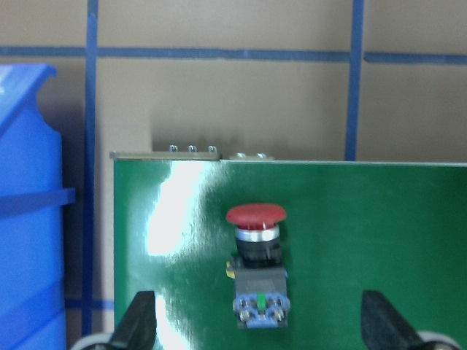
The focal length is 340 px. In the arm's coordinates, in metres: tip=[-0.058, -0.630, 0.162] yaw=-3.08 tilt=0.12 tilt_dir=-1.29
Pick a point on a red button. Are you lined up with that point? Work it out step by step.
Red button: at (257, 254)
Spot straight below the gripper: (257, 258)
Offset right in the picture ≈ 0.000 m
Offset up in the picture ≈ 0.003 m
Picture right, in the arm's axes = (cos(yaw), sin(yaw)) = (cos(-3.08), sin(-3.08)) = (-0.998, -0.062)
Picture up, in the arm's axes = (-sin(yaw), cos(yaw)) = (0.062, -0.998)
Move = offset right · picture right + offset up · picture up = 0.000 · (-0.998, -0.062) + 0.003 · (0.062, -0.998) = (0.000, -0.003) m
Target = tip + move = (-0.058, -0.630) + (0.000, -0.003) = (-0.058, -0.633) m
Distance to move = √(0.000² + (-0.003)²) = 0.003 m
Lined up (within 0.02 m)? 0.003 < 0.02, so yes
